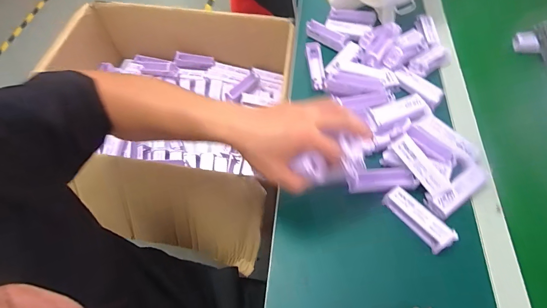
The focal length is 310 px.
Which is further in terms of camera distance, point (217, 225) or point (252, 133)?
point (217, 225)

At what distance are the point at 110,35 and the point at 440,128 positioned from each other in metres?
0.791

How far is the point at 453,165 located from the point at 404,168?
0.077m

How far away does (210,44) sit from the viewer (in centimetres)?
82.6

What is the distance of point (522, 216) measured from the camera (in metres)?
1.085

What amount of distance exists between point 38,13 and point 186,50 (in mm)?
2077

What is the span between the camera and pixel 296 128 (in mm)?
364

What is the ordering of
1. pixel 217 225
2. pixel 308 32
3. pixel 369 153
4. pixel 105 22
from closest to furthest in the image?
pixel 369 153 < pixel 217 225 < pixel 308 32 < pixel 105 22

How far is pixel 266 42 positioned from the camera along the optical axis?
2.613 ft

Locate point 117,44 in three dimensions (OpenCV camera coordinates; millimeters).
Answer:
(-407, -287, 817)

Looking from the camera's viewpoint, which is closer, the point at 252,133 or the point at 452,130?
the point at 252,133

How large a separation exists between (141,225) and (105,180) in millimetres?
125

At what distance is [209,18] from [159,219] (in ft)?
1.590

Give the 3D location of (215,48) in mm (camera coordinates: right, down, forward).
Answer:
(-155, -281, 835)

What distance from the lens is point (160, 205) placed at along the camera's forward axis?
0.612 meters

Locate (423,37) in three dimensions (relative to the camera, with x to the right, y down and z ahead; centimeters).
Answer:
(31.2, -24.1, 65.1)

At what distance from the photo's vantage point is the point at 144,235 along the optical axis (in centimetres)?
64.7

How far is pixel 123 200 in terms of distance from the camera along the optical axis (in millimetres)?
605

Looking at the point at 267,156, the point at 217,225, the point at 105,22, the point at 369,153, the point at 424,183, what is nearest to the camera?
the point at 267,156

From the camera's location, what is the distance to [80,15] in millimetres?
747

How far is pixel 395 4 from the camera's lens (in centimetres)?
67.0

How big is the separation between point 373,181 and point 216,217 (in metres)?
0.298

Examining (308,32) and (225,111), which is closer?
(225,111)
